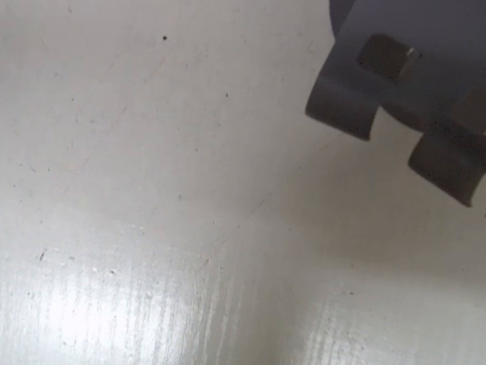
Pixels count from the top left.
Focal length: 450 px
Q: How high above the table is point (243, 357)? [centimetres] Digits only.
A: 0.0
